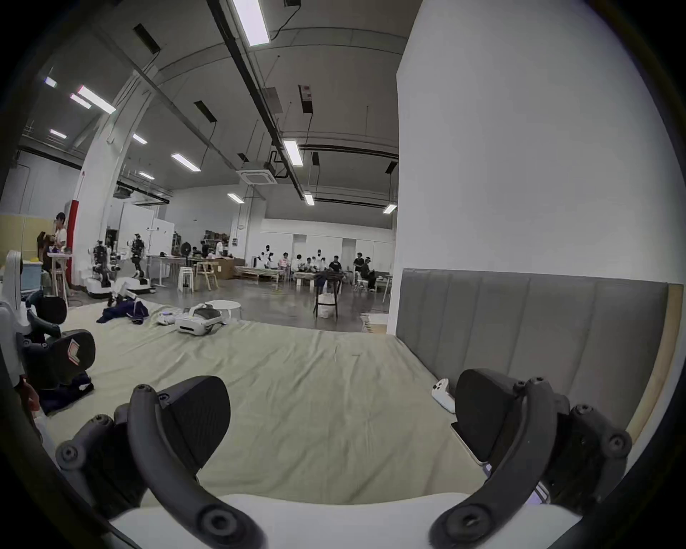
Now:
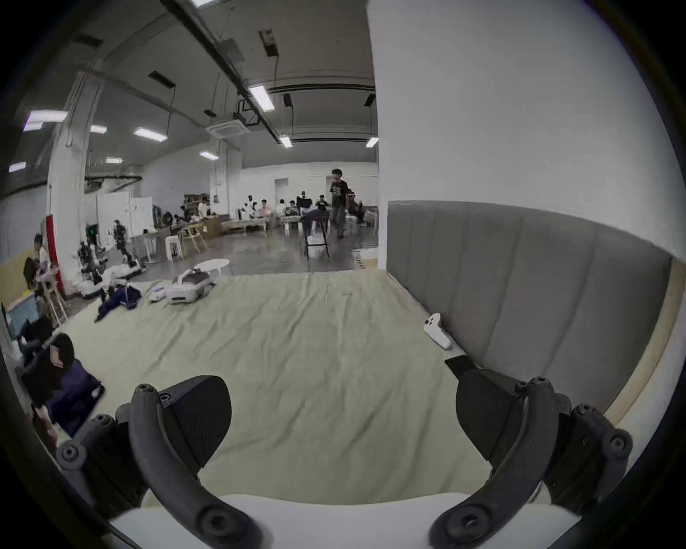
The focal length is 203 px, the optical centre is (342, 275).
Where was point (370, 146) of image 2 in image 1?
[387, 213]
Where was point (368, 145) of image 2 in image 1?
[385, 211]
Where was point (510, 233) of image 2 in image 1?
[519, 300]
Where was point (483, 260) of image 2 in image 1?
[493, 326]
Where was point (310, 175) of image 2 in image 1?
[327, 235]
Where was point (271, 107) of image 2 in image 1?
[300, 163]
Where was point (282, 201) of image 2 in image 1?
[299, 256]
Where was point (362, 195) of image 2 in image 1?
[375, 261]
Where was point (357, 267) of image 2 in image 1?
[366, 331]
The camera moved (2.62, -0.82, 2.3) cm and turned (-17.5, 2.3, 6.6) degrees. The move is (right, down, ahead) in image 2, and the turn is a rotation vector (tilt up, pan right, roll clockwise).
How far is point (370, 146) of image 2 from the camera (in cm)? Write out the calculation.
In image 1: (387, 213)
Lens distortion: too large to triangulate
Depth ≈ 638.0 cm
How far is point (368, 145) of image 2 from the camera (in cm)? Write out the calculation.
In image 1: (385, 211)
Lens distortion: too large to triangulate
Depth ≈ 633.9 cm
